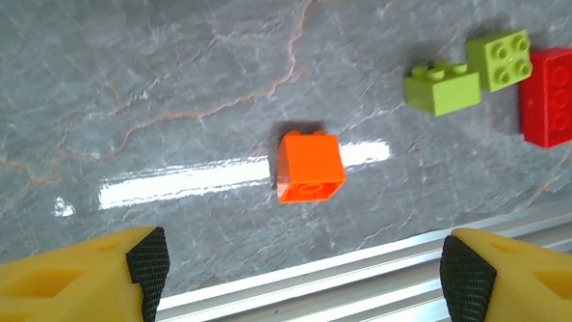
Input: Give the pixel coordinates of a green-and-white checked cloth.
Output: The camera can't see the green-and-white checked cloth from here.
Input: Where in the image do you see a red brick, and how far from the camera (in centimetres)?
Output: (552, 97), 25.2 cm
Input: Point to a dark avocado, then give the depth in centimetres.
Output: No dark avocado in view, so I can't say.
